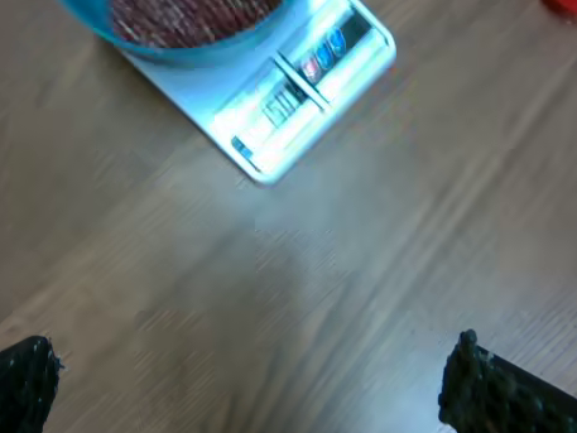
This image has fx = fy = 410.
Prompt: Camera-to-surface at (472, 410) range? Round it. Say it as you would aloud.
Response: nine centimetres

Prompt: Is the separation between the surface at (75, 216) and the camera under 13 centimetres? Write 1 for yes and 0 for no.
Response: 0

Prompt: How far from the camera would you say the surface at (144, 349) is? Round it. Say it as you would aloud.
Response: thirty-one centimetres

